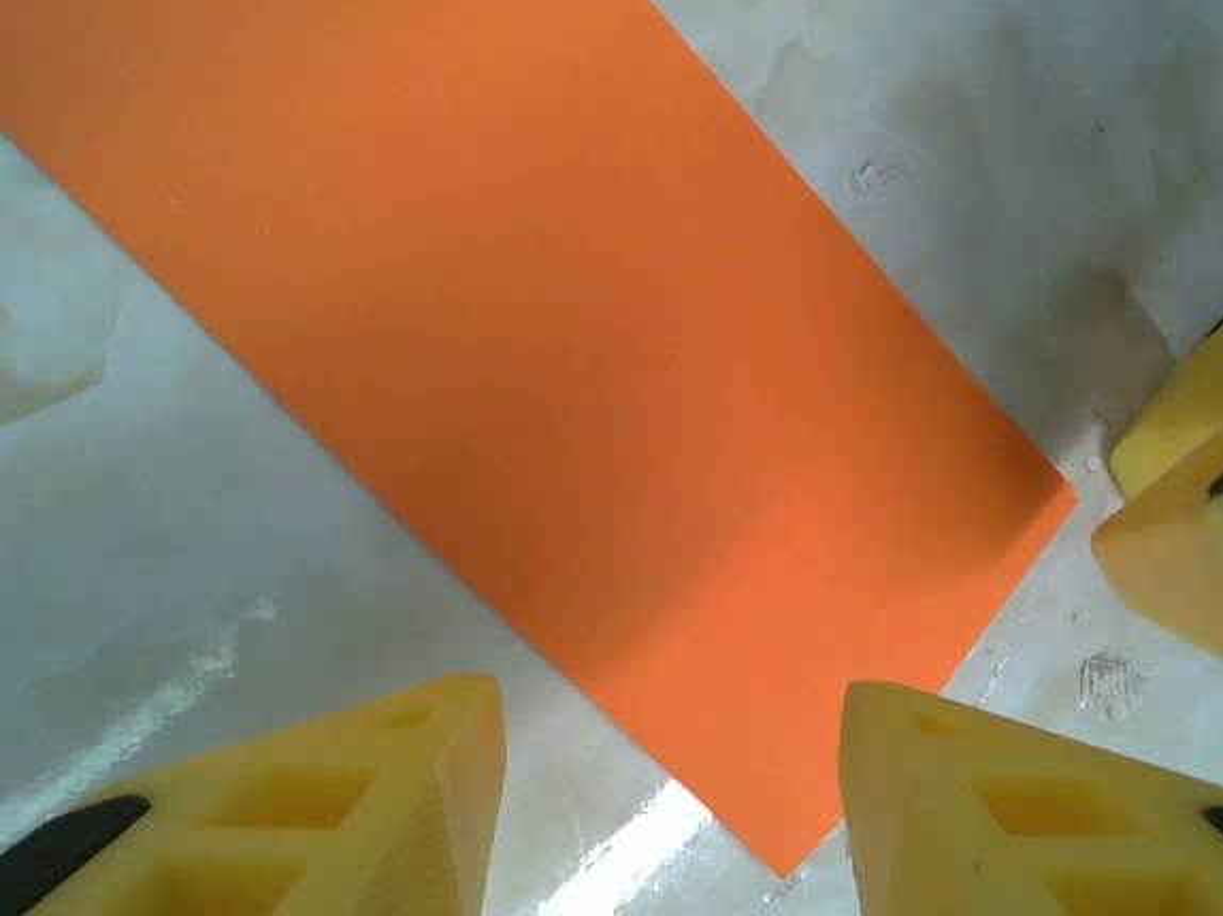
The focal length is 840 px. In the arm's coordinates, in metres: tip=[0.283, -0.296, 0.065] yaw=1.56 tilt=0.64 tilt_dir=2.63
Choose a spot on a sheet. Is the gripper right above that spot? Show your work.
Sheet: pixel (555, 341)
Where the gripper would land: (573, 643)
Gap right in the picture: about -0.005 m
Gap up in the picture: about 0.051 m
Picture right, in the arm's axes = (cos(yaw), sin(yaw)) = (cos(1.56), sin(1.56)) = (0.011, 1.000)
Picture up, in the arm's axes = (-sin(yaw), cos(yaw)) = (-1.000, 0.011)
Move = gap right * picture right + gap up * picture up = -0.005 * (0.011, 1.000) + 0.051 * (-1.000, 0.011) = (-0.051, -0.004) m
New position = tip + move = (0.283, -0.296) + (-0.051, -0.004) = (0.232, -0.300) m
Distance to move = sqrt((-0.051)^2 + (-0.004)^2) = 0.051 m
Lined up (within 0.02 m)? 0.051 >= 0.02, so no
